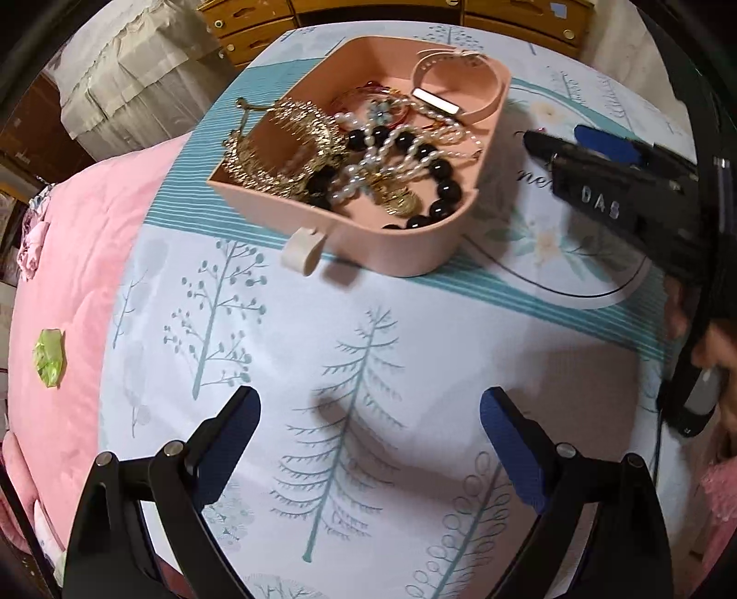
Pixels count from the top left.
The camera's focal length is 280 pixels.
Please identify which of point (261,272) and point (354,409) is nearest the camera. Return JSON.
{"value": "point (354,409)"}
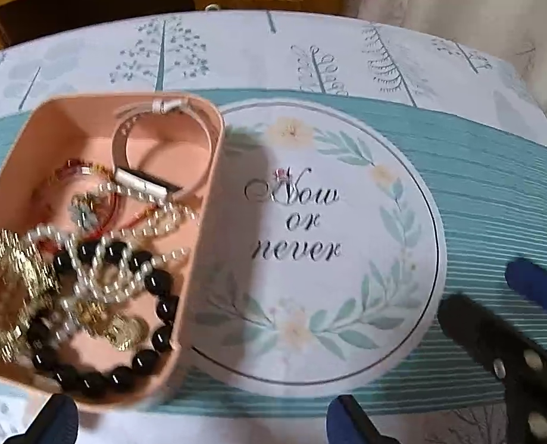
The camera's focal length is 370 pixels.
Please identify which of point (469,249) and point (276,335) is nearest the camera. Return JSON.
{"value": "point (276,335)"}
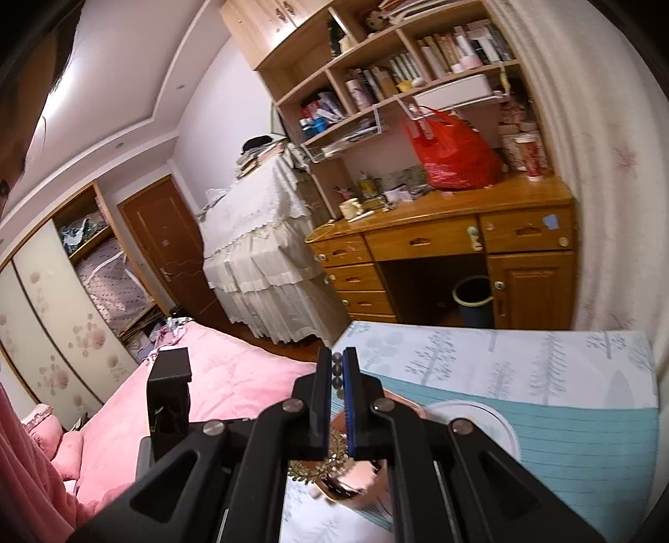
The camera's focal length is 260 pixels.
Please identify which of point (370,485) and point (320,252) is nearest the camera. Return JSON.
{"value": "point (370,485)"}
